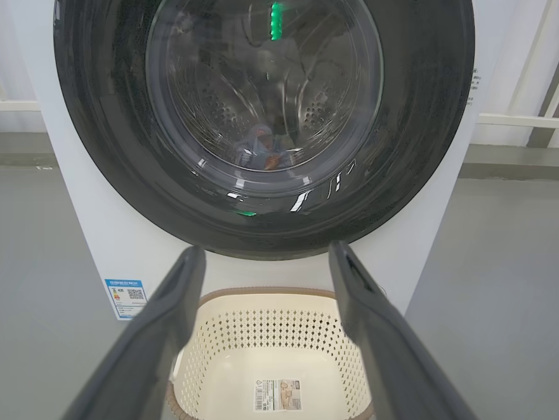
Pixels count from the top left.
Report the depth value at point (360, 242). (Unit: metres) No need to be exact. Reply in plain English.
Maybe 0.51 meters.
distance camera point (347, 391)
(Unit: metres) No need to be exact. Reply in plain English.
Looks like 0.49 meters.
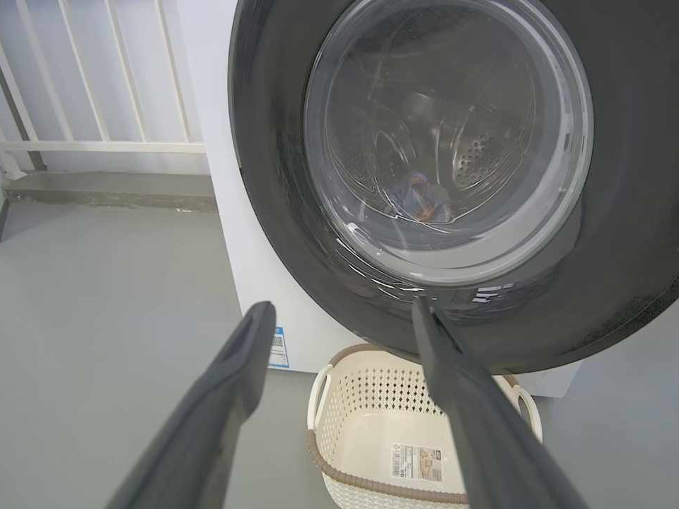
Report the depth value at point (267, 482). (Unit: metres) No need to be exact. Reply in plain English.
Maybe 0.50 meters.
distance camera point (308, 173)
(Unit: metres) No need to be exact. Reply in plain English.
Looks like 0.44 meters.
